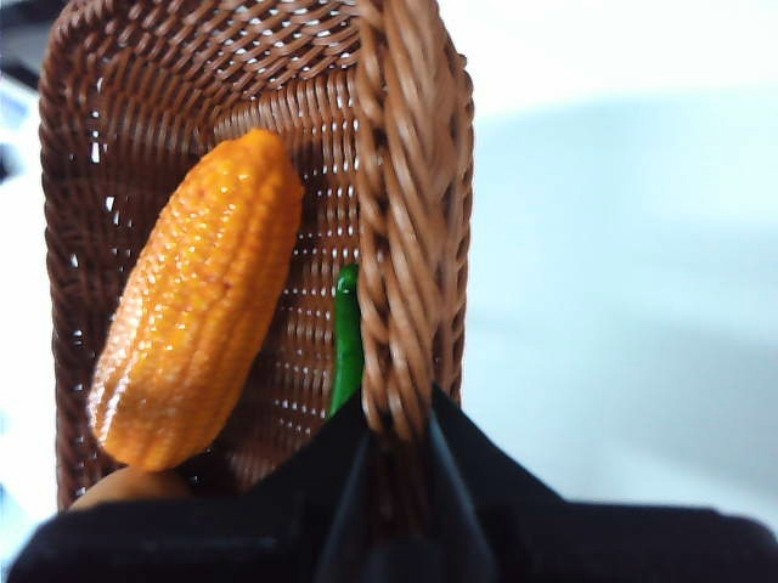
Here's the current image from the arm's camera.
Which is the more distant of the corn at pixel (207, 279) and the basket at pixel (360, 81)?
The corn is further.

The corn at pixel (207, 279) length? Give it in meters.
Somewhere around 0.124 meters.

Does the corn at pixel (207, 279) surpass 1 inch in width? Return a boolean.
true

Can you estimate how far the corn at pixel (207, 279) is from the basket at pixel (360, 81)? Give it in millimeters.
99 millimeters

